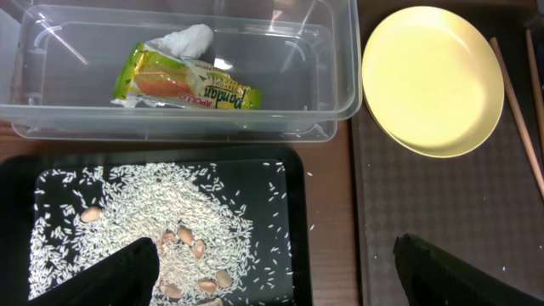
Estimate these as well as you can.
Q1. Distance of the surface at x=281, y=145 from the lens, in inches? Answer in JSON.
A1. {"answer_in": 12.1}

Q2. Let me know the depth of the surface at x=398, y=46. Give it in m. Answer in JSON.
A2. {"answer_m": 0.342}

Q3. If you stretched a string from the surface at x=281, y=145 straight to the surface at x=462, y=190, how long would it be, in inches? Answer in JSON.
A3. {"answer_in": 9.0}

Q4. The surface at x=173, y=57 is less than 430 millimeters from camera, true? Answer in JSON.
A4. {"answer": true}

